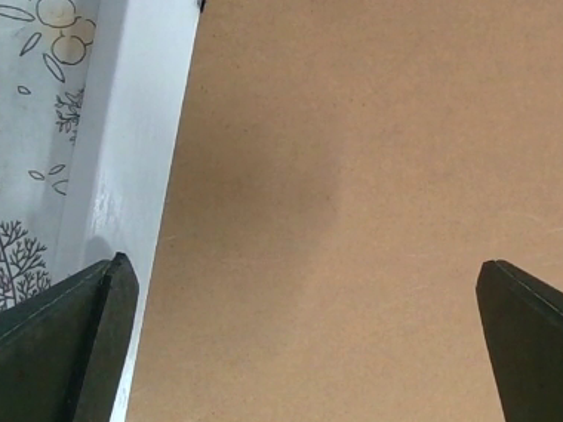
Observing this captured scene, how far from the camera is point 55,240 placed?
172 millimetres

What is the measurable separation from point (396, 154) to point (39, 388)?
13.3cm

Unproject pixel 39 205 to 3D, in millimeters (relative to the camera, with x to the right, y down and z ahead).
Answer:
(-63, -2, 168)

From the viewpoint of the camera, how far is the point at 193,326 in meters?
0.180

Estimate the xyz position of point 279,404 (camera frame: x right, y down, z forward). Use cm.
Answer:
(0.0, 6.0, 20.1)

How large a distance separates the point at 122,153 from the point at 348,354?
0.100m

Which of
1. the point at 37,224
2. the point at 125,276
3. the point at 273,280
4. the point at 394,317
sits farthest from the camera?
the point at 394,317

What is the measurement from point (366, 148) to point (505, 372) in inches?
3.51

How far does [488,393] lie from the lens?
9.78 inches

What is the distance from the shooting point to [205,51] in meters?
0.167

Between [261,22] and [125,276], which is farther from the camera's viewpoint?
[261,22]

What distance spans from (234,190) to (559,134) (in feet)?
0.445

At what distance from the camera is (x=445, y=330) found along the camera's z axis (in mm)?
229

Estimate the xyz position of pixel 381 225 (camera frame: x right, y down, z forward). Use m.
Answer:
(0.033, 0.005, 0.206)

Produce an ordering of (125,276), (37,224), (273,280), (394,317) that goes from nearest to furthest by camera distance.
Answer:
(125,276)
(37,224)
(273,280)
(394,317)

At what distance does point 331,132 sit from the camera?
0.621ft

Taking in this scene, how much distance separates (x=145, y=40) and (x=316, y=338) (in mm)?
104

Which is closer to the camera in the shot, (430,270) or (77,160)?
(77,160)

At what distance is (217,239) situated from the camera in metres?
0.178

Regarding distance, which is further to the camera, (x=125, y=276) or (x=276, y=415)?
(x=276, y=415)

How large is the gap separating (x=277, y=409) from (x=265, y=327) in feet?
0.093

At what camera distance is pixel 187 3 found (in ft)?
0.526

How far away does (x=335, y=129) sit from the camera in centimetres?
19.0
